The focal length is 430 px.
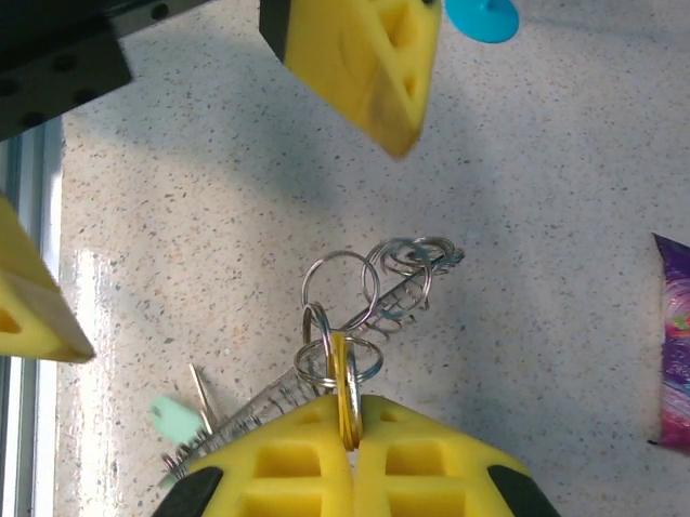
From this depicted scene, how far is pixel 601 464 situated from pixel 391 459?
279 mm

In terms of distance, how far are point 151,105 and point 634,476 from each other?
42.4 centimetres

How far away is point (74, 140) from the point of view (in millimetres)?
296

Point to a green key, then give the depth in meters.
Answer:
[172, 416], 0.245 meters

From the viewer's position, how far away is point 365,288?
28.3 cm

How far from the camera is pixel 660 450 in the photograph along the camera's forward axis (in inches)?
11.10

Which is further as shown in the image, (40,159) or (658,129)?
(658,129)

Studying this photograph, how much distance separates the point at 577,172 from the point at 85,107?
1.279 feet

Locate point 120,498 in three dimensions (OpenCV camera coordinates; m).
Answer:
(-0.122, 0.130, 0.227)

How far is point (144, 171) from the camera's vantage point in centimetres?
29.5

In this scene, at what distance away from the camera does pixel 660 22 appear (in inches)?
17.43

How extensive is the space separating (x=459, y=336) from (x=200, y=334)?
17.0 centimetres

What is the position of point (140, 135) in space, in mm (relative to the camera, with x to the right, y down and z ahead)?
(-147, -88, 305)

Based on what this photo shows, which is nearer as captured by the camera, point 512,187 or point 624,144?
point 512,187

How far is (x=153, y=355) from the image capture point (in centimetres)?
25.5

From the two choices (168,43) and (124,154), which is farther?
(168,43)

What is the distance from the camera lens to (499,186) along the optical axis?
13.29 inches

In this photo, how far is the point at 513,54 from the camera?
0.392 meters
